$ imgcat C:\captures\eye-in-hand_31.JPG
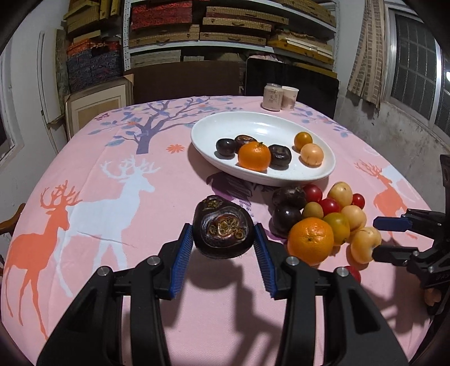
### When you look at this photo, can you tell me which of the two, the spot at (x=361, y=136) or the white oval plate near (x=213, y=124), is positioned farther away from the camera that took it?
The spot at (x=361, y=136)

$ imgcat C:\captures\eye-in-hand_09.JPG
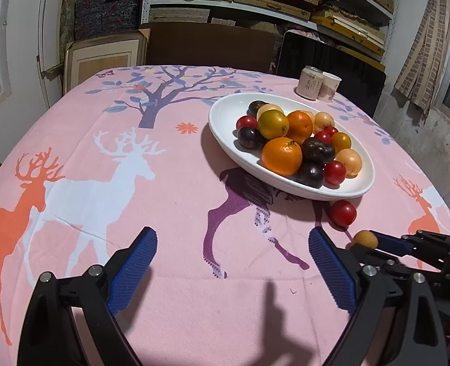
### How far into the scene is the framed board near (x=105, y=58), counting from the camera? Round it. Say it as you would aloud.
Thirty-seven inches

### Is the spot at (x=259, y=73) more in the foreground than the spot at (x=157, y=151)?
No

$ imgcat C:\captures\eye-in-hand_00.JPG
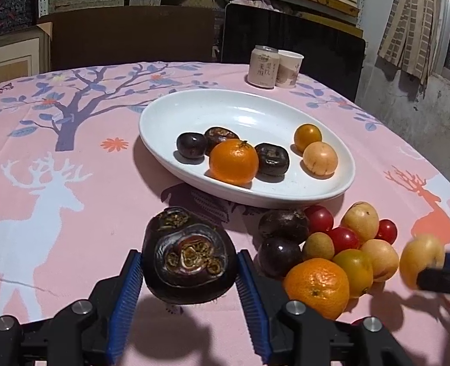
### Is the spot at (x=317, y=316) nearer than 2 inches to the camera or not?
No

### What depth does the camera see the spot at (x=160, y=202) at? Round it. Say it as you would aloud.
Nine inches

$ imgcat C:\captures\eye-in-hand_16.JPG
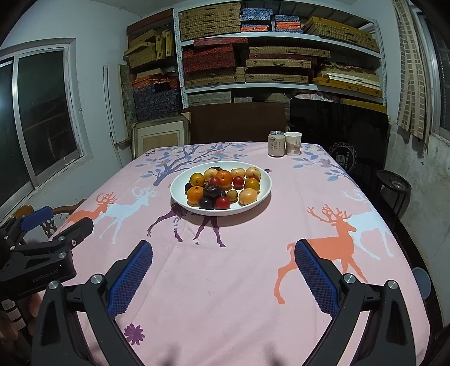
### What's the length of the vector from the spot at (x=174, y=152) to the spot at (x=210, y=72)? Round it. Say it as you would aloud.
Thirty-seven inches

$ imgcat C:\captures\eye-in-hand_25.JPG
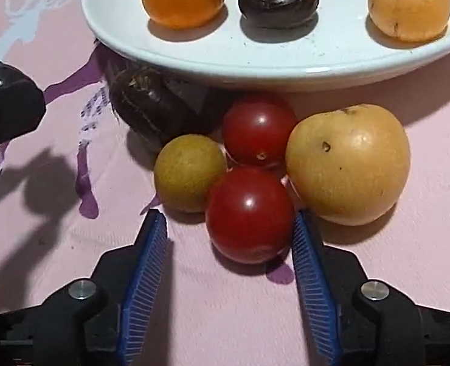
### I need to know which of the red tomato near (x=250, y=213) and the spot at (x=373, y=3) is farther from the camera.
The spot at (x=373, y=3)

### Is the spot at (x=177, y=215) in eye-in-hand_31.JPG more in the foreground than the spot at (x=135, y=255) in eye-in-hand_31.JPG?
No

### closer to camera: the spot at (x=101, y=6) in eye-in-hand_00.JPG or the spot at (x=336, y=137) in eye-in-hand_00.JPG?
The spot at (x=336, y=137) in eye-in-hand_00.JPG

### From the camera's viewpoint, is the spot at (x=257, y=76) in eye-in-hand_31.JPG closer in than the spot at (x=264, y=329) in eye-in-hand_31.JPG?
No

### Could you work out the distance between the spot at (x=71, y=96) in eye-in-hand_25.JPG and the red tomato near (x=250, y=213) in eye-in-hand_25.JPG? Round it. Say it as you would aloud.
Five inches

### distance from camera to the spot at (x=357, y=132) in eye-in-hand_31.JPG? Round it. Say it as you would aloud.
Forty-nine inches

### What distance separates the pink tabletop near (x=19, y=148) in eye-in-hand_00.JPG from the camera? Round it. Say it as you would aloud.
Ten inches

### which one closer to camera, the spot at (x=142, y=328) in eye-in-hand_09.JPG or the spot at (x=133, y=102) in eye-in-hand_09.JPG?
The spot at (x=142, y=328) in eye-in-hand_09.JPG

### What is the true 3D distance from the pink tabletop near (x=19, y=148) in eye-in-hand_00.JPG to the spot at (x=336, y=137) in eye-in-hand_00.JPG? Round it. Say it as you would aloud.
Sixteen inches

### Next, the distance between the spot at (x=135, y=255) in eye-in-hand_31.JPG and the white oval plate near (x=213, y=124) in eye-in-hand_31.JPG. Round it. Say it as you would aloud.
Eleven inches

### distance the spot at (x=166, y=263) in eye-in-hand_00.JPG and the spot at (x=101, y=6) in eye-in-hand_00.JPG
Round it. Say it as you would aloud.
Fifty-five inches

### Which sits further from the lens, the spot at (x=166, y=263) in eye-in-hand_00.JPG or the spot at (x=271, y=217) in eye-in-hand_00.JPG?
The spot at (x=271, y=217) in eye-in-hand_00.JPG

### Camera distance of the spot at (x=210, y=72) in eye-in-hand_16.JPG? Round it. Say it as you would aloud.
Fifty-one inches

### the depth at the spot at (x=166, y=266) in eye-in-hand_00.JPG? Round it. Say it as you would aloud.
Four inches

